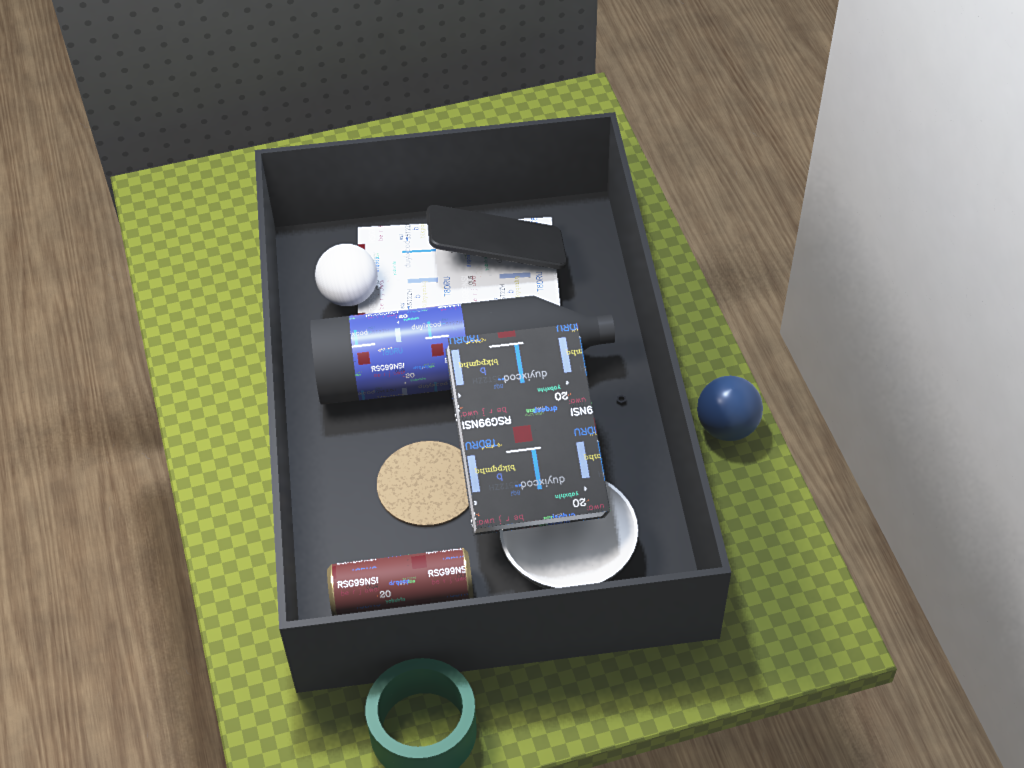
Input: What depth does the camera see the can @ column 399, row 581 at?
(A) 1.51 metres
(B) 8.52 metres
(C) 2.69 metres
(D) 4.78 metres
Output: A
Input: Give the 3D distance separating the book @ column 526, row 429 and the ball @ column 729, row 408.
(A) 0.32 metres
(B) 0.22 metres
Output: B
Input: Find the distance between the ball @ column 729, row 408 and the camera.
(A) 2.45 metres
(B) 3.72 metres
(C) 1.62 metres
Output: C
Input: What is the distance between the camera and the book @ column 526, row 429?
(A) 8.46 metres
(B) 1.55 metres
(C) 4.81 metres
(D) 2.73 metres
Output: B
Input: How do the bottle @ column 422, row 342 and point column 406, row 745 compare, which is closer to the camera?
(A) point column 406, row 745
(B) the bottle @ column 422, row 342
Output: A
